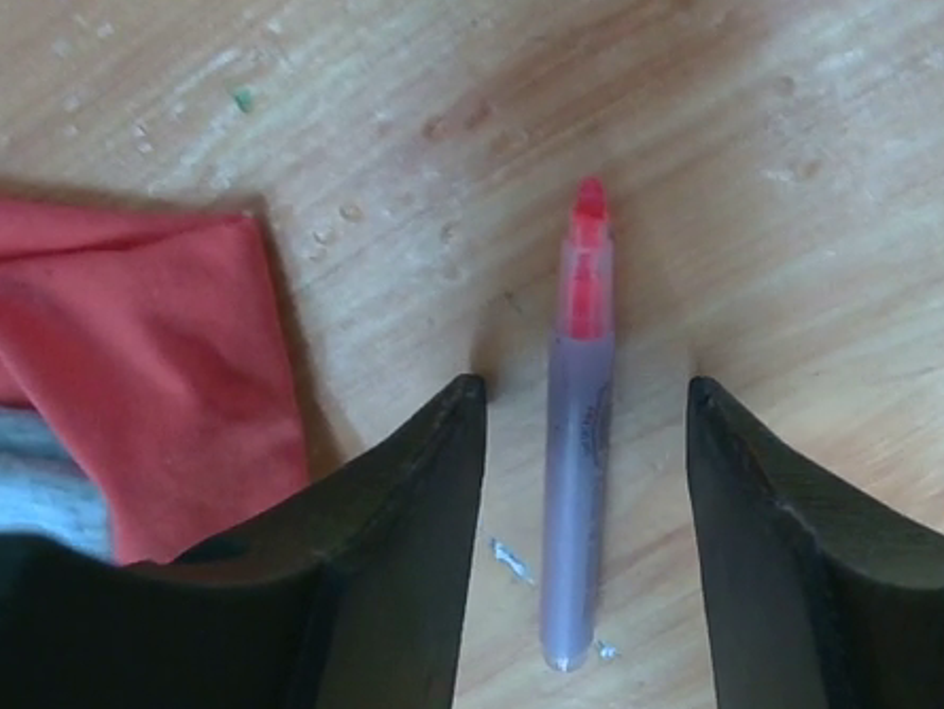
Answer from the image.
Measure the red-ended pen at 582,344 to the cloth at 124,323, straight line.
2.9 inches
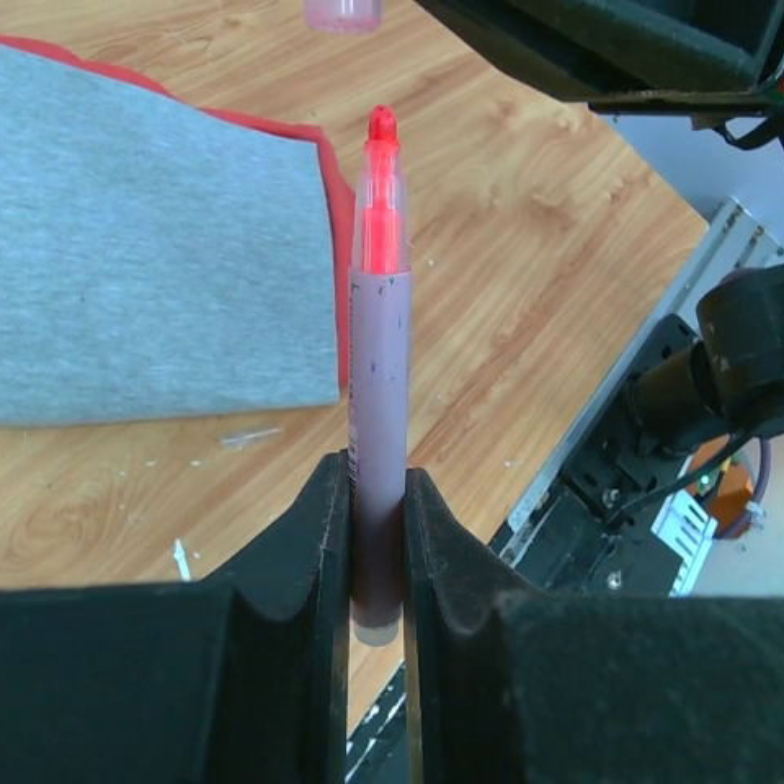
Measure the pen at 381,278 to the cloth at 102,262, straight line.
9.5 inches
